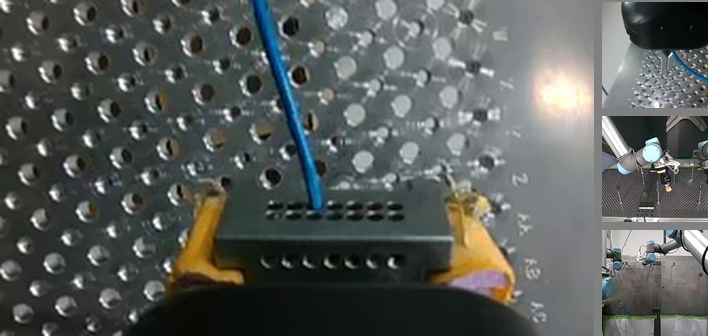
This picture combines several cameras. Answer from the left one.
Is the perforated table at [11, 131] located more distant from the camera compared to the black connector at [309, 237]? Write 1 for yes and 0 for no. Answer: 1
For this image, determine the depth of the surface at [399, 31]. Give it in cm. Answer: 25.7 cm
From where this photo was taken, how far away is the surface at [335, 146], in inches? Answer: 10.5 in
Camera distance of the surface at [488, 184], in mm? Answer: 264 mm
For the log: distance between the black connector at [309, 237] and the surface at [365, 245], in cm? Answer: 1.0 cm
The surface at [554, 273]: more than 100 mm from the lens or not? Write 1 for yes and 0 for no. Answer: 1
